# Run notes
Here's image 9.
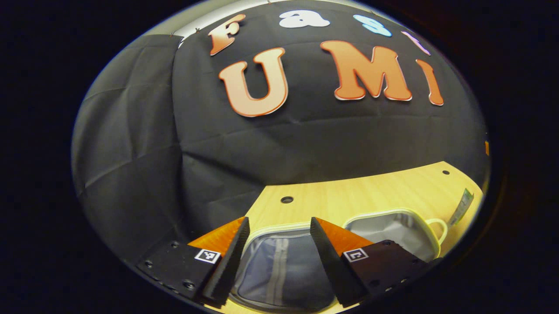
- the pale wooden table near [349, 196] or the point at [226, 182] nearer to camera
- The pale wooden table near [349, 196], by the look of it.
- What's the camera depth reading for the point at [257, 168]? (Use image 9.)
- I'd say 690 mm.
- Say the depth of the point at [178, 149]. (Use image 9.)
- I'd say 630 mm.
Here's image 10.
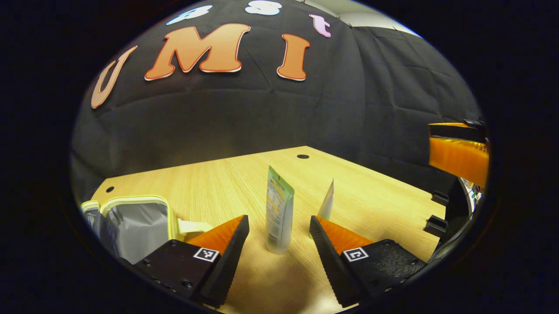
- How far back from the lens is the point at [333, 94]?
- 664 mm from the camera.
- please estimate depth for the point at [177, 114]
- 380 mm.
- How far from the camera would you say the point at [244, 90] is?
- It's 475 mm away.
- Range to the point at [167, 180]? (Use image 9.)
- 536 mm from the camera.
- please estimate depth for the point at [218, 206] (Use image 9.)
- I'd estimate 709 mm.
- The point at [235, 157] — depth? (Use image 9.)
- It's about 673 mm away.
